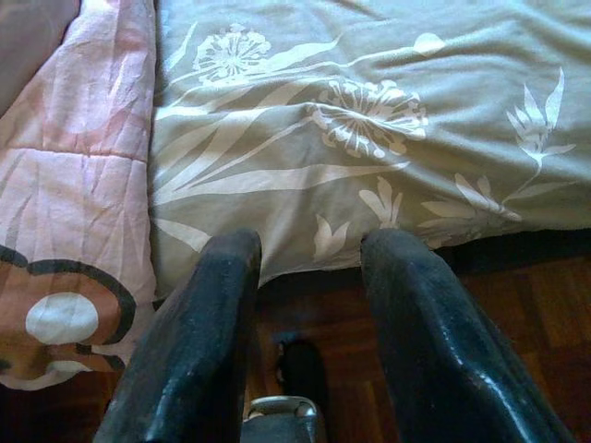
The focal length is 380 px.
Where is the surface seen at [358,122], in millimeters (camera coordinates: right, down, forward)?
(47, -67, 261)

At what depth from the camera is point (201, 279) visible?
0.067 meters

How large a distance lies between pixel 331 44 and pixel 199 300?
0.264m

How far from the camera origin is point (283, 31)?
0.934ft

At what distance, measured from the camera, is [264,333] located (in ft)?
2.289

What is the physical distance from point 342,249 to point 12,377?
10.71 inches

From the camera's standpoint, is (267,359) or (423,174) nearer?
(423,174)

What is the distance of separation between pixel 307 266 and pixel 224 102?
143 mm

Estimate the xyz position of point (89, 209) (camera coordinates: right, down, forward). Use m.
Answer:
(-0.136, -0.005, 0.246)

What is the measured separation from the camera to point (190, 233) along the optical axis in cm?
27.0

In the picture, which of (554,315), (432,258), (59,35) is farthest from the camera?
(554,315)

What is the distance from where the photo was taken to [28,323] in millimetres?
248

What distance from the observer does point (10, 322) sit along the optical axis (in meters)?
0.246

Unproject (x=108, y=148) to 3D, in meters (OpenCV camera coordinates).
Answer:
(-0.125, -0.047, 0.250)

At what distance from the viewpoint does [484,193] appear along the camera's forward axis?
10.61 inches

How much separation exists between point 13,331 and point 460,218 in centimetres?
32.6

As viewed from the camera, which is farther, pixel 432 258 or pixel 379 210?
pixel 379 210

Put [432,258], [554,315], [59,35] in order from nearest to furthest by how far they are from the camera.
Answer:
1. [432,258]
2. [59,35]
3. [554,315]

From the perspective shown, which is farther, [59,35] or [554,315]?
[554,315]

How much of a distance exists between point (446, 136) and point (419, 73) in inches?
2.01

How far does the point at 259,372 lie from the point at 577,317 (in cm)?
59.0

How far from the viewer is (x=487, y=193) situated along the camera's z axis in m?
0.270

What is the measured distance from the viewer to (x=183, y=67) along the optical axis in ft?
0.924
